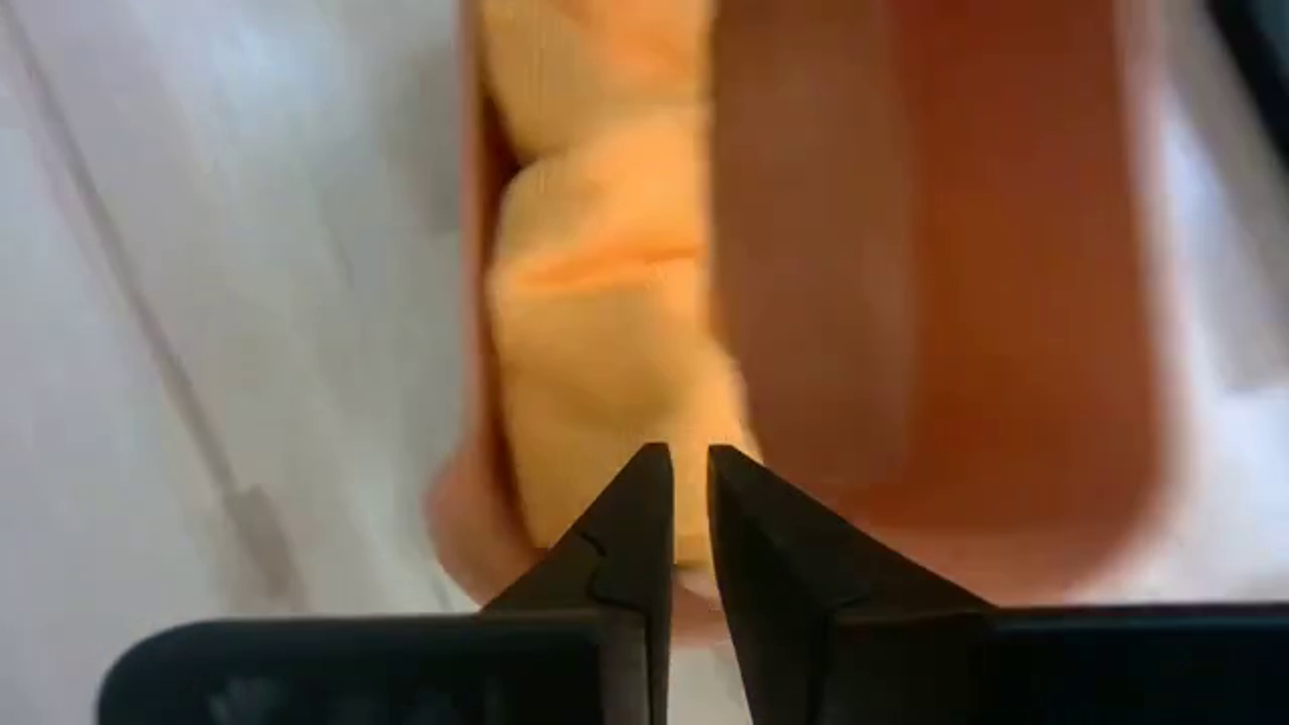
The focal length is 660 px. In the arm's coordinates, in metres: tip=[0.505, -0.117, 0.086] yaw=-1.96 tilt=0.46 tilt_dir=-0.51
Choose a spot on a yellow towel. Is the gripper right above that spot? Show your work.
Yellow towel: pixel (619, 379)
Where the gripper would land: (658, 448)
Offset right in the image ≈ -0.012 m
Offset up in the image ≈ 0.017 m
Image right, in the arm's axes = (cos(yaw), sin(yaw)) = (cos(-1.96), sin(-1.96)) = (-0.379, -0.925)
Image up, in the arm's axes = (-sin(yaw), cos(yaw)) = (0.925, -0.379)
Move = offset right * image right + offset up * image up = -0.012 * (-0.379, -0.925) + 0.017 * (0.925, -0.379) = (0.020, 0.005) m
Goal = tip + move = (0.505, -0.117) + (0.020, 0.005) = (0.525, -0.112) m
Length of the move = sqrt(0.020^2 + 0.005^2) = 0.021 m
Lined up (within 0.02 m)? 0.021 >= 0.02, so no
